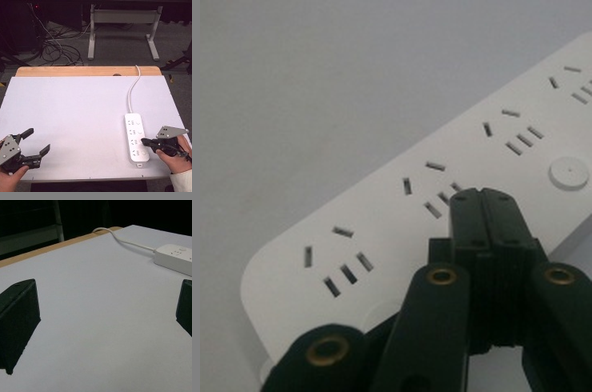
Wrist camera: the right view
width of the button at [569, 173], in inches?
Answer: 0.6 inches
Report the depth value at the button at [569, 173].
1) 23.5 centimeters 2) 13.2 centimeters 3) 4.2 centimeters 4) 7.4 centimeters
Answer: 2) 13.2 centimeters
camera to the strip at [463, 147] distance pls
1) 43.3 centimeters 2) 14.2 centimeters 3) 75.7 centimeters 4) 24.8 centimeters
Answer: 2) 14.2 centimeters
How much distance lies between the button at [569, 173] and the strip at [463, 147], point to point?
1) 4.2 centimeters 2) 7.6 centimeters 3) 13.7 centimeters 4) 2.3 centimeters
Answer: 1) 4.2 centimeters
